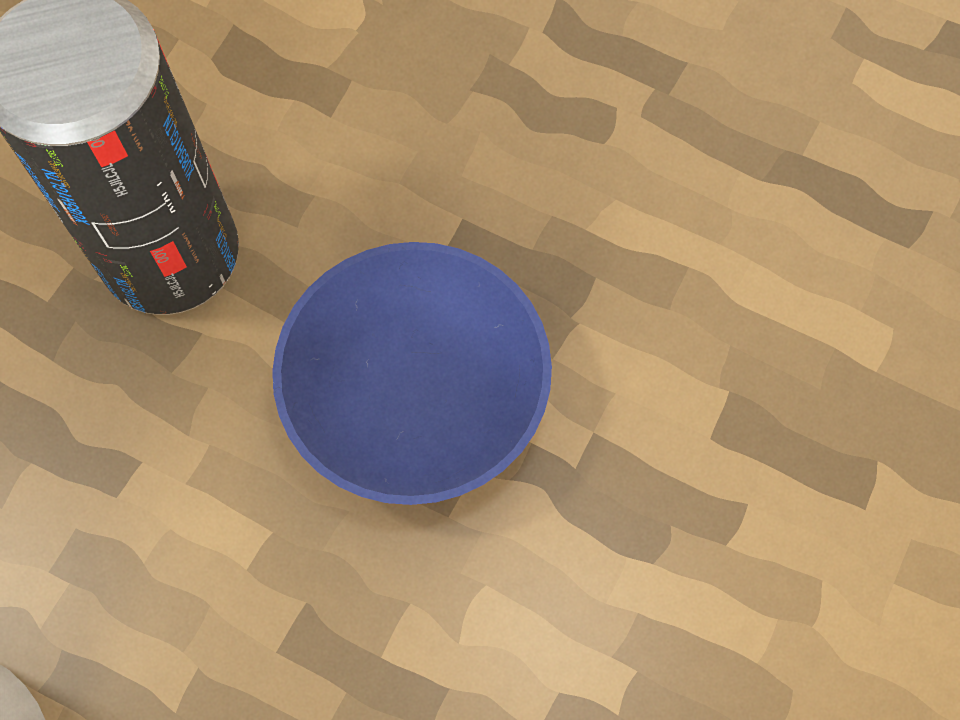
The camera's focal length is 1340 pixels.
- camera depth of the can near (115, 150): 38.7 centimeters.
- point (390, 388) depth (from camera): 48.3 centimeters.
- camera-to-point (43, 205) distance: 51.6 centimeters.
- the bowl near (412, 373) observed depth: 48.5 centimeters.
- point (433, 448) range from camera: 47.5 centimeters.
